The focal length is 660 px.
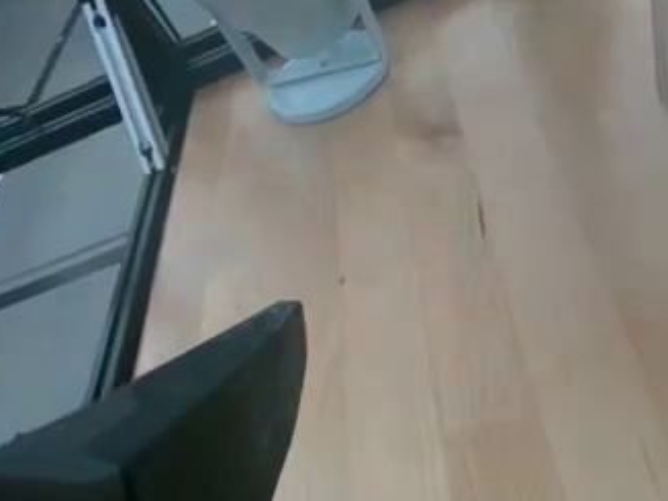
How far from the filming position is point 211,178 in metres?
0.538

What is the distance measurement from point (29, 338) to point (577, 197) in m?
1.657

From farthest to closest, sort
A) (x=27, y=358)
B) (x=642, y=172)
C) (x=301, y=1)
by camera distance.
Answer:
1. (x=27, y=358)
2. (x=301, y=1)
3. (x=642, y=172)

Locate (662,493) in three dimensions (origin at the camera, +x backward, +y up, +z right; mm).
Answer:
(-239, -94, 126)

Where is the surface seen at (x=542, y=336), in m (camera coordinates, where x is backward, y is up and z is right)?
(-0.307, -0.041, 0.100)

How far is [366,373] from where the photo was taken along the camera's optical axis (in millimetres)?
345

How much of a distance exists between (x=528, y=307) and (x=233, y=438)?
26.4 centimetres

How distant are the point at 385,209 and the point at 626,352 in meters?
0.183

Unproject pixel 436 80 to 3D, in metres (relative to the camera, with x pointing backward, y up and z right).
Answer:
(-0.480, 0.125, 0.076)

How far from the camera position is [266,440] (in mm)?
91

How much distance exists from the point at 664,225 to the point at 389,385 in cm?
16.0

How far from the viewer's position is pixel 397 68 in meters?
0.517

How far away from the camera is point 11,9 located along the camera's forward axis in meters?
4.016

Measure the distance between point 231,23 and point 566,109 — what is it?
0.785 ft

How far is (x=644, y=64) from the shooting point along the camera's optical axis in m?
0.390

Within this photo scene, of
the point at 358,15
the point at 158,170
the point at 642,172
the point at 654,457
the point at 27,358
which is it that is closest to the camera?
the point at 654,457

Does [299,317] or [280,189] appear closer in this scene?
[299,317]

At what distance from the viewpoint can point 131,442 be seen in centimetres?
6.6

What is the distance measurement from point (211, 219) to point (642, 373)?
32.6cm

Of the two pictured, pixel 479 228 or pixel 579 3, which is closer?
pixel 479 228

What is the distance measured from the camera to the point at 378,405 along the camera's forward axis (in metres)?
0.329

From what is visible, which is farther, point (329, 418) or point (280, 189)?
point (280, 189)

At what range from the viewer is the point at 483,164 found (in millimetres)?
401
